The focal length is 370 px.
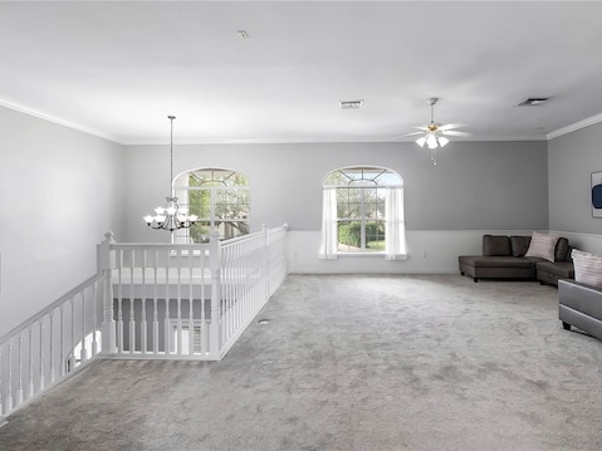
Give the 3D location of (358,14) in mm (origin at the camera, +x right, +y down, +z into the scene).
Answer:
(461, -1665, 2900)

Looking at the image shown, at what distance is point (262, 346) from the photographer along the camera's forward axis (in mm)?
3592

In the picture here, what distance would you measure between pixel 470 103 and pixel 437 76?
1326mm

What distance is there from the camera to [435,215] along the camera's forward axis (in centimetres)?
765

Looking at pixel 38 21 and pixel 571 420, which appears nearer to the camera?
pixel 571 420

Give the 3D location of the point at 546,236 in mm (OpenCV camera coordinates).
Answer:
(4564, 211, 6658)

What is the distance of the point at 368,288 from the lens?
623cm

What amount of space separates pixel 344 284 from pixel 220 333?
3.56 metres

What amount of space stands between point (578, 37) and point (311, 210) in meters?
5.33

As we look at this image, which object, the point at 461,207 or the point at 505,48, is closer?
the point at 505,48

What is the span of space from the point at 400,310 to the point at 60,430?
3691 mm

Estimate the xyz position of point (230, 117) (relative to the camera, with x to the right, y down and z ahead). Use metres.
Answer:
(-1.11, -1.73, 5.98)

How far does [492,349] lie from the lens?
334cm

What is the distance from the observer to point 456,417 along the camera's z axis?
2244 millimetres

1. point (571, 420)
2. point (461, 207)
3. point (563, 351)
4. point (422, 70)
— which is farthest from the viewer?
point (461, 207)

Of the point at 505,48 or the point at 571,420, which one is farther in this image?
the point at 505,48

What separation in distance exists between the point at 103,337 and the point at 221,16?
2.92 meters

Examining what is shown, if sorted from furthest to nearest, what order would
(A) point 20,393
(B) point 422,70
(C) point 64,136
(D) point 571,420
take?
(C) point 64,136 > (B) point 422,70 > (A) point 20,393 > (D) point 571,420

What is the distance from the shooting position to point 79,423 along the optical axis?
91.0 inches

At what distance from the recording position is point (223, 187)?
811 centimetres

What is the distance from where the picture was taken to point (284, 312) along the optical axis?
15.8ft

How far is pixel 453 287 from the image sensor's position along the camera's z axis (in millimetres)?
6214

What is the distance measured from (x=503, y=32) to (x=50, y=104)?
573 centimetres
